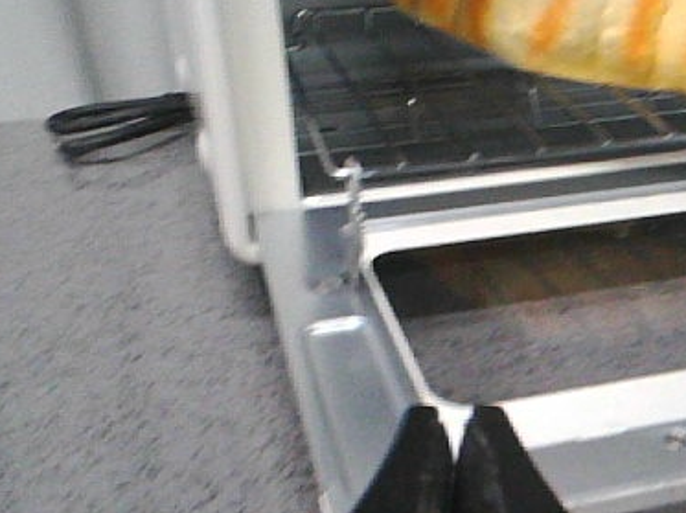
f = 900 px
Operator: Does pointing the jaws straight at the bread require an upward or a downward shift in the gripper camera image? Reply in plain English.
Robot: To point right at the bread, the image-frame shift for the gripper is up.
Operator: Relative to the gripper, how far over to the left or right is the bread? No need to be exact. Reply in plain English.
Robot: The sideways correction needed to align the end effector with the bread is 49 millimeters to the right.
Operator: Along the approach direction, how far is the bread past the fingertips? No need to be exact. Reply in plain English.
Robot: In the pointing direction, the distance still to close between the jaws and the bread is 230 millimeters.
